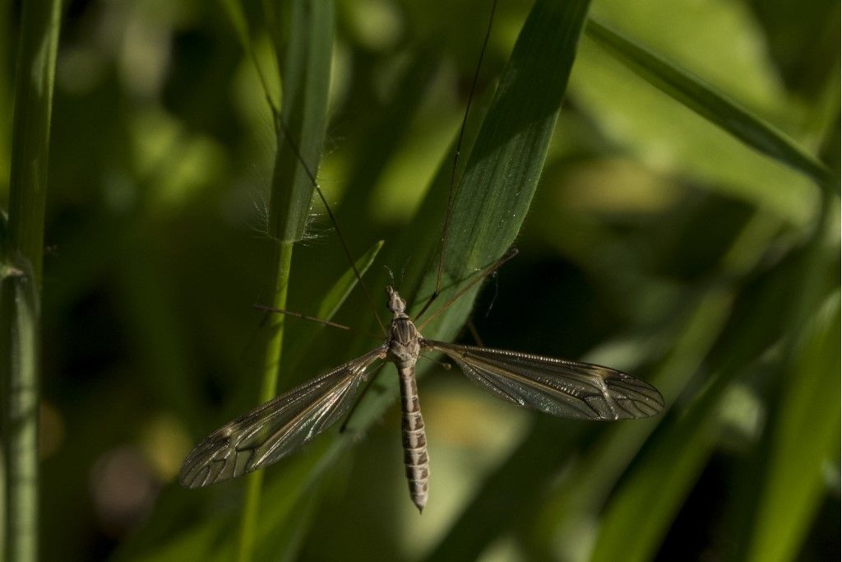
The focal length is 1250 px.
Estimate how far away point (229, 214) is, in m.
0.140
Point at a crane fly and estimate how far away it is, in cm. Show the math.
Pixel: (405, 353)
Opposite edges: (189, 454), (647, 383)
Apparent span = √((647 - 189)² + (454 - 383)²) = 463 px
Physical span ≈ 3.8 cm
Depth = focal length · physical span / apparent span = 1250 · 3.8 / 463 = 10.3 cm
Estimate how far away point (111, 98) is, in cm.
13.9
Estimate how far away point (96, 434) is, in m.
0.137
